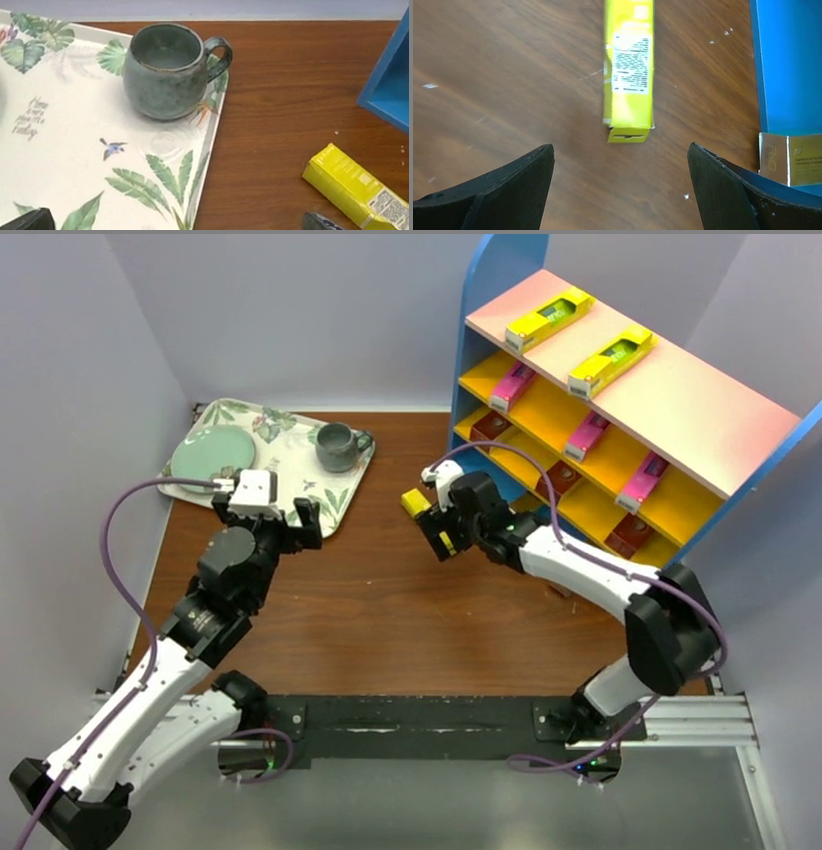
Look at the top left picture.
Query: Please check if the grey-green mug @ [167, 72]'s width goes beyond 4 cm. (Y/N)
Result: Y
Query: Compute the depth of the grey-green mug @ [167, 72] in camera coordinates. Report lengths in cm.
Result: 44.4 cm
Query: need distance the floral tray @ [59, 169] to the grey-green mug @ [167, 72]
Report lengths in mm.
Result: 156 mm
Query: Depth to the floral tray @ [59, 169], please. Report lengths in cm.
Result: 46.6 cm
